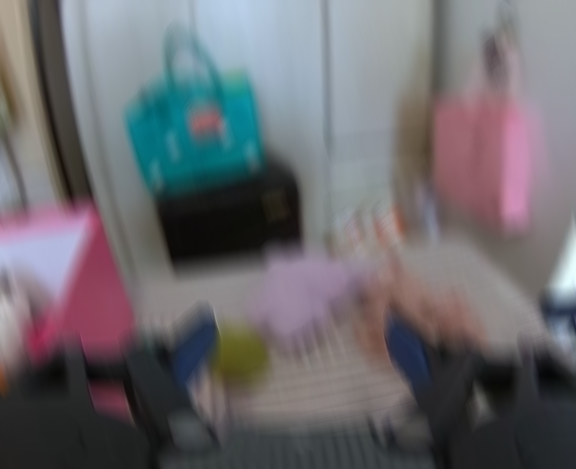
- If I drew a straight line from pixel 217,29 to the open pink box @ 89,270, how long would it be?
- Straight line: 853 mm.
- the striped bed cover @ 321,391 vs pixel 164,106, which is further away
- Looks like pixel 164,106.
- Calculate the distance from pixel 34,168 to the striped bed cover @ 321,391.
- roughly 1191 mm
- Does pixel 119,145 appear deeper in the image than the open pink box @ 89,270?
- Yes
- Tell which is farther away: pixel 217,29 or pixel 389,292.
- Probably pixel 217,29.
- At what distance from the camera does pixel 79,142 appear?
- It's about 953 mm away.
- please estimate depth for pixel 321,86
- That's 1011 mm.
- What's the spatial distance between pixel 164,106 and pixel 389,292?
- I'd say 676 mm.
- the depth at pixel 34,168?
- 1016 mm, roughly.
